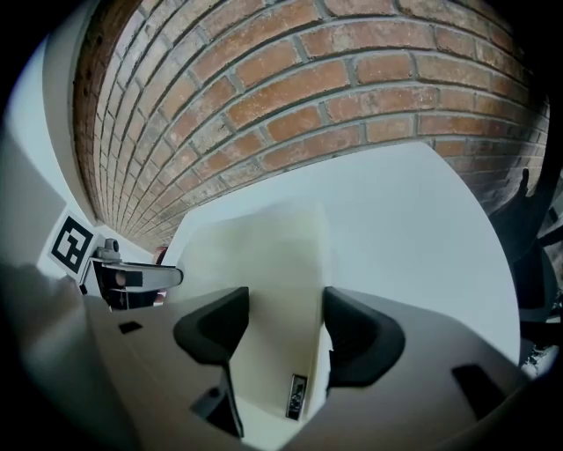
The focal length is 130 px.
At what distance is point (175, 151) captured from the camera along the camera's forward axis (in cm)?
27.5

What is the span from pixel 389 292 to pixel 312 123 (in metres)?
0.294

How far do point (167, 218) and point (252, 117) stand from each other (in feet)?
2.278

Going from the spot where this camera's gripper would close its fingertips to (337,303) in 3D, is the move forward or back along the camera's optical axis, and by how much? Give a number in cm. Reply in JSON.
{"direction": "back", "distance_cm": 3.5}

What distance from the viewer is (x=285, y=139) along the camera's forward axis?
9.75 inches

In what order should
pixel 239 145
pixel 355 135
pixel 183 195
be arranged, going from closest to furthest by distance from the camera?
pixel 355 135
pixel 239 145
pixel 183 195

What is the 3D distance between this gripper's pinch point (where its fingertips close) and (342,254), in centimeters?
10.6

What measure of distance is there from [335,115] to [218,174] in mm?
319

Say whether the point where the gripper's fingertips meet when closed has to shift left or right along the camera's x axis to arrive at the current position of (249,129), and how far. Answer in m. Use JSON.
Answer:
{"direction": "left", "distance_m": 0.062}

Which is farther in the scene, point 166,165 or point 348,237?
point 166,165

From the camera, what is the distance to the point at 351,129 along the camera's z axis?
0.210 metres

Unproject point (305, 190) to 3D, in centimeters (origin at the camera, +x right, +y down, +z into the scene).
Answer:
(4.5, -6.5, 25.5)

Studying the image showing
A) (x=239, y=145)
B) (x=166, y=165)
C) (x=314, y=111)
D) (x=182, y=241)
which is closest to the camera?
(x=314, y=111)

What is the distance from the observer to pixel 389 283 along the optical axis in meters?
0.122

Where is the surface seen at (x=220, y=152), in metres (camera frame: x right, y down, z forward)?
(-0.152, -0.172, 0.282)

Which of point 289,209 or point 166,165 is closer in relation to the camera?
point 289,209

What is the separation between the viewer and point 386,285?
12.2 cm

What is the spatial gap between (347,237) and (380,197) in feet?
0.281

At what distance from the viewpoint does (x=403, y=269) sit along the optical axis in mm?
121

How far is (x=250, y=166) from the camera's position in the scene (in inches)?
12.27

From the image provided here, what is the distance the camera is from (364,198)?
189 mm

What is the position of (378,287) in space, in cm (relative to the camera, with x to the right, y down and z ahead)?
(11.2, 7.4, 12.6)

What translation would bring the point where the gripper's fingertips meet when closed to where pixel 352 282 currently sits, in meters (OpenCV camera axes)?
(0.091, 0.018, 0.036)

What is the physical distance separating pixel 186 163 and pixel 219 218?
0.191 meters

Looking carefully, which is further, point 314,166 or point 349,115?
point 314,166

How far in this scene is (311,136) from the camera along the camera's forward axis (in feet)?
0.775

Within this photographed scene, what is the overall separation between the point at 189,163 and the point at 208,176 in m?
0.065
